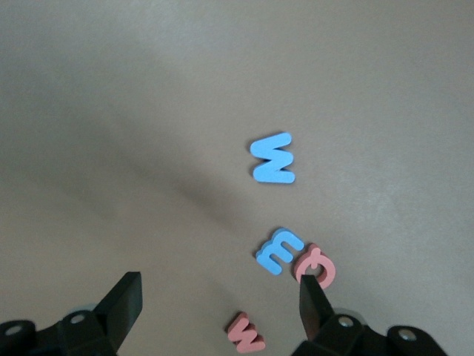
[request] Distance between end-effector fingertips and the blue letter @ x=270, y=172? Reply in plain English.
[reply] It's 94 mm.
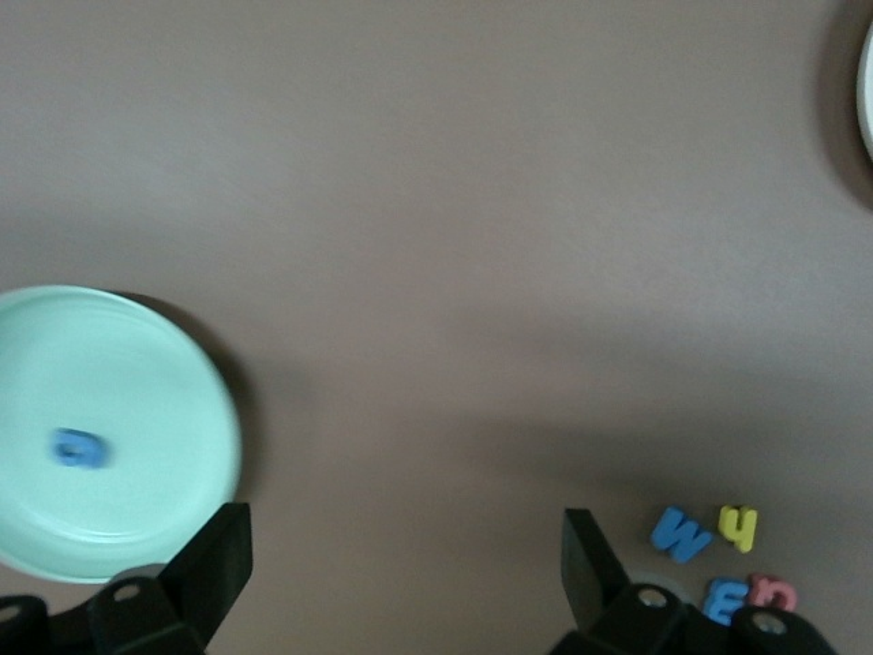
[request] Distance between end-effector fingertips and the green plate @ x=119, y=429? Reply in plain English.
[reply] It's 284 mm.
